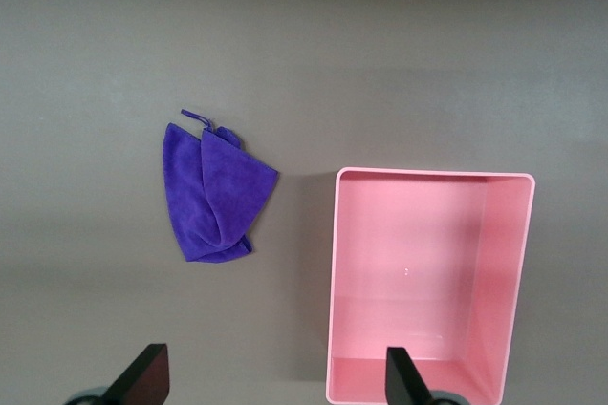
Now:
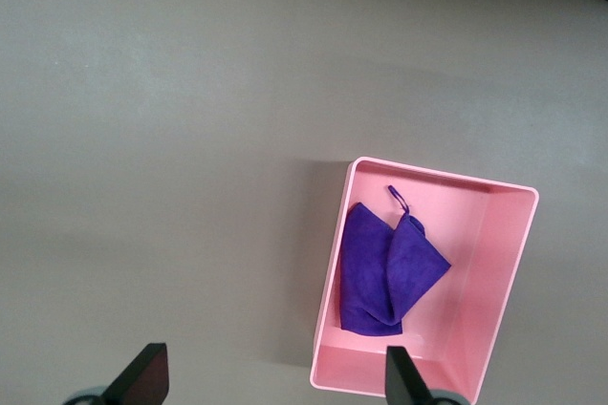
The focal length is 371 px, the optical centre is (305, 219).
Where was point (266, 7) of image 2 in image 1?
[231, 32]
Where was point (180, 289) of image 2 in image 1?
[189, 320]
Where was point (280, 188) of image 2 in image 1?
[272, 207]
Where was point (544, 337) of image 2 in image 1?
[569, 323]
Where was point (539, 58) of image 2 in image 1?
[518, 37]
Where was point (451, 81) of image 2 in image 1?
[429, 75]
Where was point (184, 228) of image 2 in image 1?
[185, 259]
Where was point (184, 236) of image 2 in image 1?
[186, 267]
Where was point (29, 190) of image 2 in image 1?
[34, 242]
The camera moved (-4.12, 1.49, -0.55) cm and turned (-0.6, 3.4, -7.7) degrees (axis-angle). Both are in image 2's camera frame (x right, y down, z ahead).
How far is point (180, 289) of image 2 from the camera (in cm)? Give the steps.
In image 1: (189, 320)
Lens distortion: small
Corrected for the turn = (189, 320) rotated by (0.6, -3.4, 7.7) degrees = (152, 300)
Parallax in x = 152 − 180 = -28 px
Pixels from centre = 152 − 305 = -153 px
Depth = (focal length × move right − pixels from centre × move ahead) ÷ parallax = (371 × (-4.12) − (-153) × (-0.55)) ÷ (-28) = (-1528.52 − 84.15) ÷ (-28) = -1612.67 ÷ (-28) = 57.6 cm
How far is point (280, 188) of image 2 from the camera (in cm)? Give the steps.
In image 1: (272, 207)
Lens distortion: small
Corrected for the turn = (272, 207) rotated by (0.6, -3.4, 7.7) degrees = (252, 197)
Parallax in x = 252 − 280 = -28 px
Pixels from centre = 252 − 305 = -53 px
Depth = (focal length × move right − pixels from centre × move ahead) ÷ parallax = (371 × (-4.12) − (-53) × (-0.55)) ÷ (-28) = (-1528.52 − 29.15) ÷ (-28) = -1557.67 ÷ (-28) = 55.6 cm
